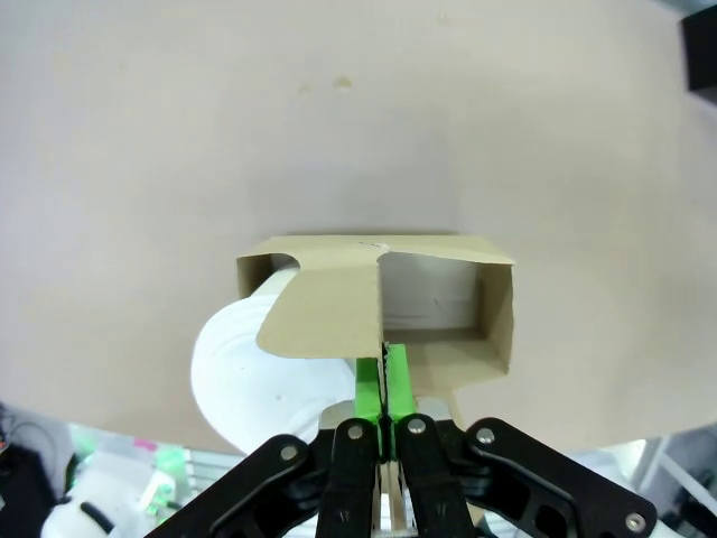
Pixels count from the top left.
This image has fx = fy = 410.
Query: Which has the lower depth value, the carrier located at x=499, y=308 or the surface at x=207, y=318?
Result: carrier located at x=499, y=308
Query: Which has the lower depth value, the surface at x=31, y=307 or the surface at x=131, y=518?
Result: surface at x=31, y=307
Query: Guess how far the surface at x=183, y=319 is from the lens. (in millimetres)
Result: 396
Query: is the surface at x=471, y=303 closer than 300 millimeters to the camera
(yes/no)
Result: no
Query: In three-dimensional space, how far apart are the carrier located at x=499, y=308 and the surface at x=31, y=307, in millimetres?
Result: 531
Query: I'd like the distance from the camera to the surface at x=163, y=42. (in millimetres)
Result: 346
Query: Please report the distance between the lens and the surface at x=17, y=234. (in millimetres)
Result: 375
